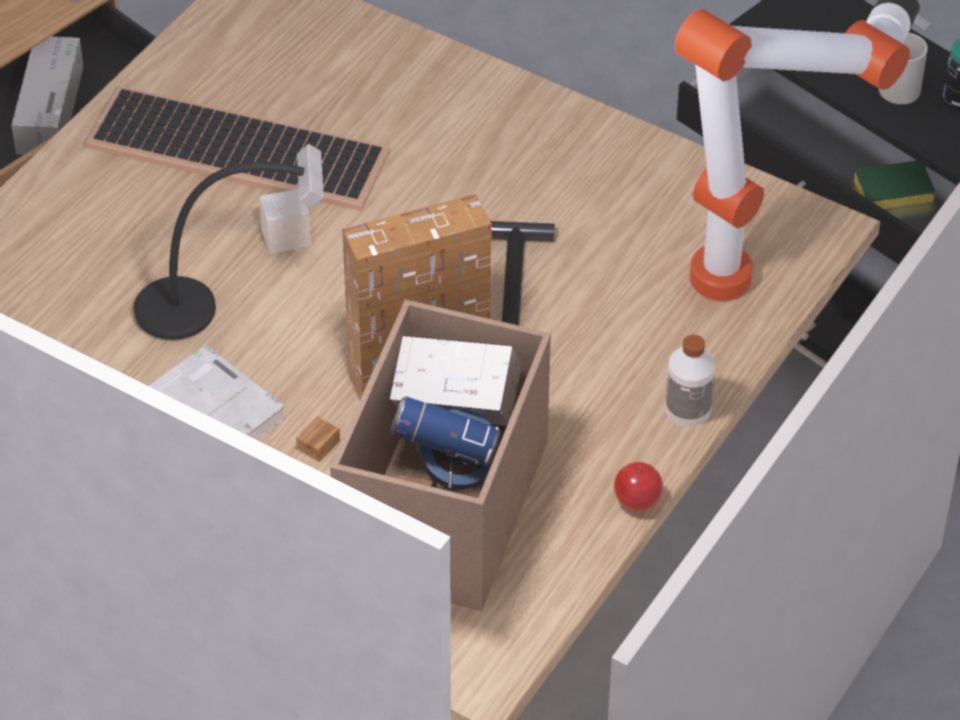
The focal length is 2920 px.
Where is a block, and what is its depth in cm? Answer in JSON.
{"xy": [318, 439], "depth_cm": 393.2}
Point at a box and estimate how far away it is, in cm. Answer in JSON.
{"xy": [414, 271], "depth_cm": 384.4}
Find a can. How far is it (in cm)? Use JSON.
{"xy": [445, 431], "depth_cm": 371.4}
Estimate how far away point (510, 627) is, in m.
3.758
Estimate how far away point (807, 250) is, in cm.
420.6
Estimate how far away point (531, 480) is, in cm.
391.2
